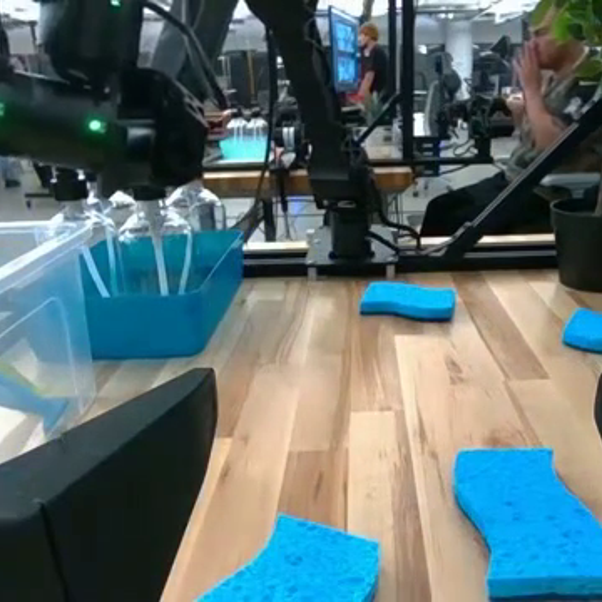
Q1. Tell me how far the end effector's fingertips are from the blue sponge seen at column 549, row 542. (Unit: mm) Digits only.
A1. 226

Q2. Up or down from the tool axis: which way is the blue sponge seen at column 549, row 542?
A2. down

